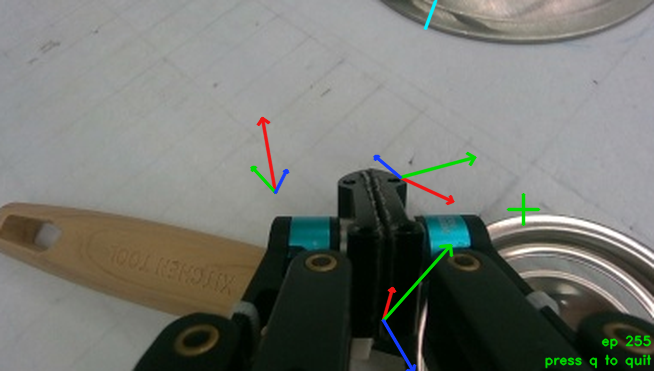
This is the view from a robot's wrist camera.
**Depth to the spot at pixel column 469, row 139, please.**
12.8 cm

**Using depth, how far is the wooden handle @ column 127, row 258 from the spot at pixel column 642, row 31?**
20.0 cm

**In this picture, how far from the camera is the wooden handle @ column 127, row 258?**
10.6 cm

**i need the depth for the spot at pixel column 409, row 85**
14.1 cm

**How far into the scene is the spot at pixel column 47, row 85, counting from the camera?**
15.3 cm

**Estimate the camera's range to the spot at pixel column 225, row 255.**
9.7 cm

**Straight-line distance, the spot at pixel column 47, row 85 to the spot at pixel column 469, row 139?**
16.8 cm

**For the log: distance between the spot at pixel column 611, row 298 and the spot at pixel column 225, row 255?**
9.6 cm

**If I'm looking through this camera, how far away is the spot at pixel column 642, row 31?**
14.3 cm

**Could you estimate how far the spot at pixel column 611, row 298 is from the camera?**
8.9 cm

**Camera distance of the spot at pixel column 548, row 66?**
13.9 cm

